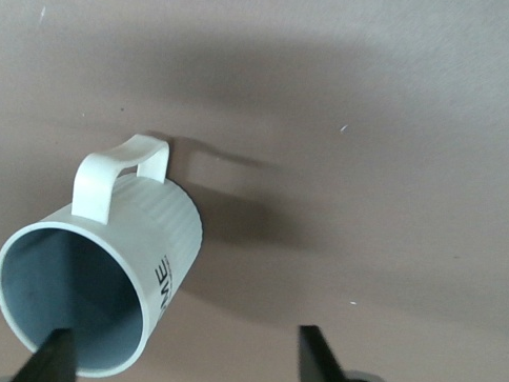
(1) Would panning the wrist camera slightly left bring the cup nearer the image centre? Answer in JSON.
Solution: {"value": "yes"}
(2) Suppose two grippers wait at opposite side edges of the image. Which one, right or left, has the shorter reach to the cup? Answer in JSON.
Solution: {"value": "left"}
